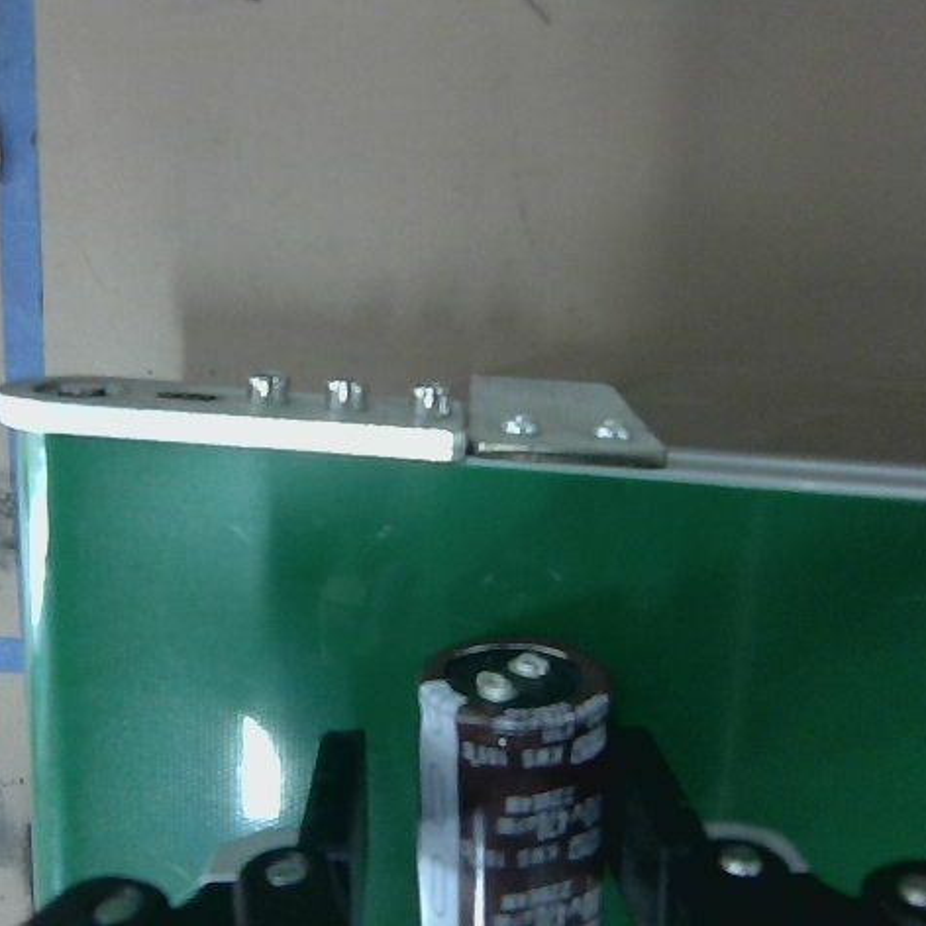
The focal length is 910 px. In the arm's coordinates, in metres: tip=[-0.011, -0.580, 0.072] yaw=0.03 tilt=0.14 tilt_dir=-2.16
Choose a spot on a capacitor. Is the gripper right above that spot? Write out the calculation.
Capacitor: pixel (513, 711)
Where the gripper would land: (481, 784)
Gap right in the image ≈ 0.004 m
Gap up in the image ≈ 0.026 m
Image right, in the arm's axes = (cos(yaw), sin(yaw)) = (cos(0.03), sin(0.03)) = (1.000, 0.030)
Image up, in the arm's axes = (-sin(yaw), cos(yaw)) = (-0.030, 1.000)
Move = gap right * image right + gap up * image up = 0.004 * (1.000, 0.030) + 0.026 * (-0.030, 1.000) = (0.003, 0.026) m
New position = tip + move = (-0.011, -0.580) + (0.003, 0.026) = (-0.008, -0.554) m
Length of the move = sqrt(0.003^2 + 0.026^2) = 0.026 m
Lined up (within 0.02 m)? 0.026 >= 0.02, so no
